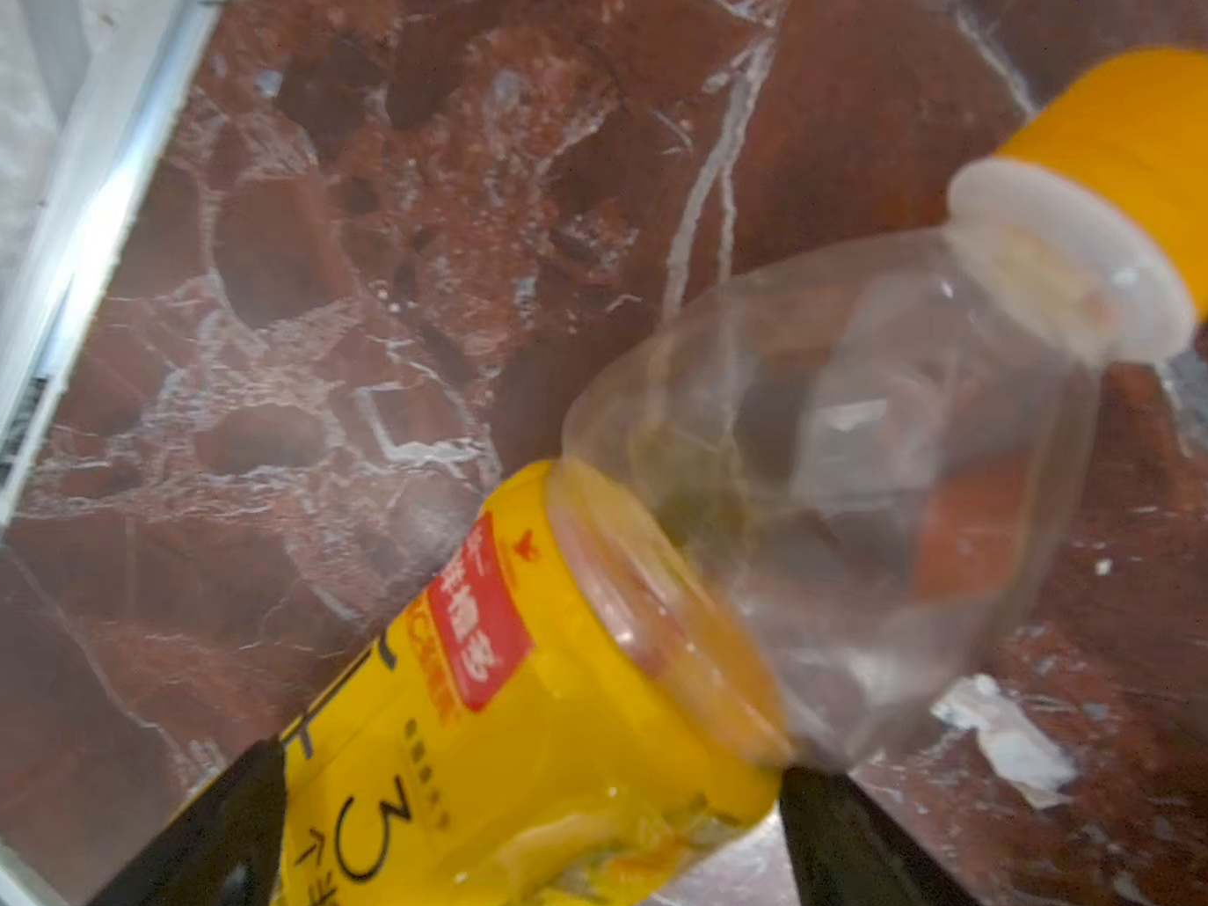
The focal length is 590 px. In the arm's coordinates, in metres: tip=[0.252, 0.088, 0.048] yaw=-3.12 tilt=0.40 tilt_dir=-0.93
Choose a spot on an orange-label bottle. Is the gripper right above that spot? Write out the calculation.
Orange-label bottle: at (508, 788)
Where the gripper would land: (526, 783)
Gap right in the picture ≈ 0.002 m
Gap up in the picture ≈ 0.011 m
Picture right, in the arm's axes = (cos(yaw), sin(yaw)) = (cos(-3.12), sin(-3.12)) = (-1.000, -0.022)
Picture up, in the arm's axes = (-sin(yaw), cos(yaw)) = (0.022, -1.000)
Move = gap right × picture right + gap up × picture up = 0.002 × (-1.000, -0.022) + 0.011 × (0.022, -1.000) = (-0.002, -0.011) m
Target = tip + move = (0.252, 0.088) + (-0.002, -0.011) = (0.250, 0.077) m
Length of the move = √((-0.002)² + (-0.011)²) = 0.011 m
Lined up (within 0.02 m)? 0.011 < 0.02, so yes
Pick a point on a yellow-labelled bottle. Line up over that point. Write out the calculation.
Yellow-labelled bottle: at (537, 744)
Where the gripper would land: (526, 783)
Gap right in the picture ≈ 0.005 m
Gap up in the picture ≈ 0.017 m
Picture right, in the arm's axes = (cos(yaw), sin(yaw)) = (cos(-3.12), sin(-3.12)) = (-1.000, -0.022)
Picture up, in the arm's axes = (-sin(yaw), cos(yaw)) = (0.022, -1.000)
Move = gap right × picture right + gap up × picture up = 0.005 × (-1.000, -0.022) + 0.017 × (0.022, -1.000) = (-0.005, -0.017) m
Target = tip + move = (0.252, 0.088) + (-0.005, -0.017) = (0.247, 0.071) m
Length of the move = √((-0.005)² + (-0.017)²) = 0.018 m
Lined up to begin with (within 0.02 m)? 0.018 < 0.02, so yes
